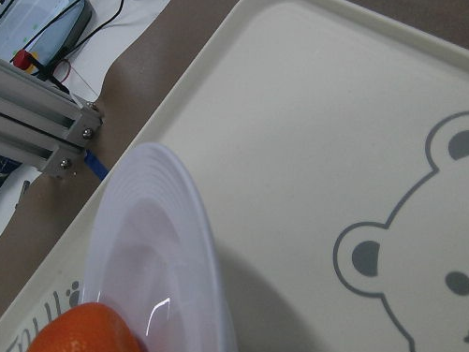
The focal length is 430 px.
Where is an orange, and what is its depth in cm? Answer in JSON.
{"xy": [90, 340], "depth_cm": 18.1}
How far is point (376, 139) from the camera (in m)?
0.226
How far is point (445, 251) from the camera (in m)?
0.192
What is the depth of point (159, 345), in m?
0.191
